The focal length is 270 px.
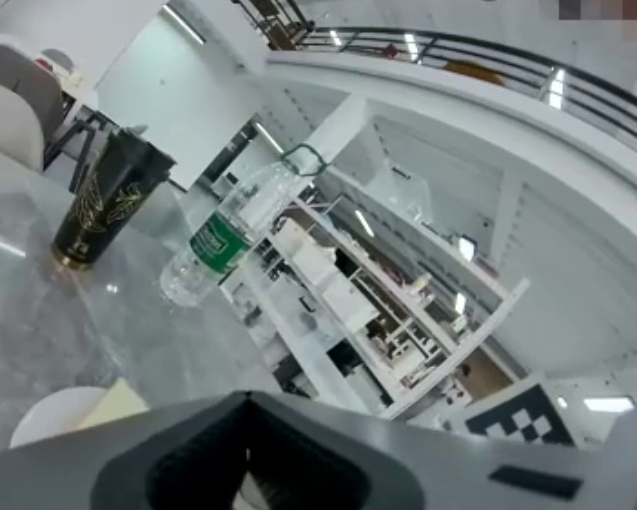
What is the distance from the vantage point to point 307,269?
2080mm

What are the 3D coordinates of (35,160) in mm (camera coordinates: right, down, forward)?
(-556, -203, 346)

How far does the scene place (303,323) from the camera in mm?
2203

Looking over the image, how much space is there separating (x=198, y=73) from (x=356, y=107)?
10.850 ft

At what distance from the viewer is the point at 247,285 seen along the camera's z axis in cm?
261.6

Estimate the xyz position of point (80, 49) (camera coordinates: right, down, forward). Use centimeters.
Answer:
(-185.2, -179.5, 139.2)

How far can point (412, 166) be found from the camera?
139.89 inches

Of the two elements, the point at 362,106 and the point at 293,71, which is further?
the point at 293,71

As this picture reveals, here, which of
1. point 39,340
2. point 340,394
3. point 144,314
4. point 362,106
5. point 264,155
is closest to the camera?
point 39,340

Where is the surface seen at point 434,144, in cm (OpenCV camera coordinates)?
(126.7, -115.2, 283.6)

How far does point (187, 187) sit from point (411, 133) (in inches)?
167.18

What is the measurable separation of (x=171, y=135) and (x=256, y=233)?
16.757 feet

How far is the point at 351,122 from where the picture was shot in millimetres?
2553

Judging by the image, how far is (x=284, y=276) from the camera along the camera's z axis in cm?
246.5

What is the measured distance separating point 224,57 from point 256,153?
1.924 meters

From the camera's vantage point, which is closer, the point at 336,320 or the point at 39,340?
the point at 39,340

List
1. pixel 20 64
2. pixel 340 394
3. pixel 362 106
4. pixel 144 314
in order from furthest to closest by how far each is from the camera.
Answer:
pixel 362 106
pixel 340 394
pixel 20 64
pixel 144 314

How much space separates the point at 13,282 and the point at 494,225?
12.450 ft

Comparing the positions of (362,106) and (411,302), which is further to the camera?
(362,106)

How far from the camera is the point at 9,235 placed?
18.7 cm

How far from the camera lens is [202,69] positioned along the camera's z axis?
3959 millimetres

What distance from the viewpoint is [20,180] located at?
0.827 ft

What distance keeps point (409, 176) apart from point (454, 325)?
1.095 metres
